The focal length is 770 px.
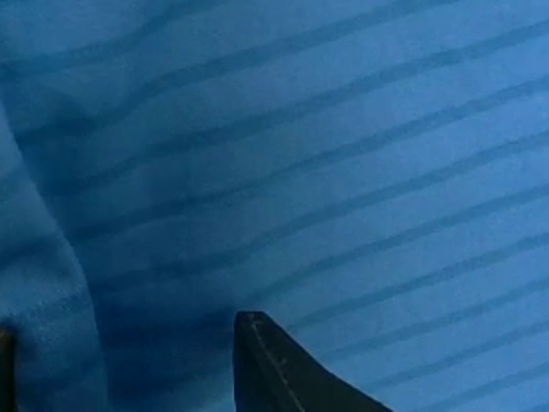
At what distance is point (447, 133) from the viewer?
154mm

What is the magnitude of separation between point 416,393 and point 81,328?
0.250 ft

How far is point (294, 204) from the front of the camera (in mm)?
149

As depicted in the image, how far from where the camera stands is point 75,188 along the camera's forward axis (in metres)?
0.135

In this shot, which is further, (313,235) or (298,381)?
(313,235)

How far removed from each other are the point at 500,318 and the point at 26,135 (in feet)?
0.351

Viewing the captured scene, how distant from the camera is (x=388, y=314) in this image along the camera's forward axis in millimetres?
163

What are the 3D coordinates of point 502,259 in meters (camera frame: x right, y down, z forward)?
(0.047, 0.011, 0.167)

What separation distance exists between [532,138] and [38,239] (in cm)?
9.8

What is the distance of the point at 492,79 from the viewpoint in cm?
15.4

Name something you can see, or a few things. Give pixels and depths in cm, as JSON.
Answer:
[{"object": "mat", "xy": [427, 46], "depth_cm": 14.8}]

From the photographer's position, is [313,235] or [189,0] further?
[313,235]

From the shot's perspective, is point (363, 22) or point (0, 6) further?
point (363, 22)

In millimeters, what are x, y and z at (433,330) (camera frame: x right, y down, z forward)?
(33, 26, 168)

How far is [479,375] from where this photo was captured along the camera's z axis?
176 mm

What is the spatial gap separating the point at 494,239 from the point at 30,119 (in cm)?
9.6

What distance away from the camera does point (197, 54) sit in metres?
0.135

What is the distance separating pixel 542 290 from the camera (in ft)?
0.568
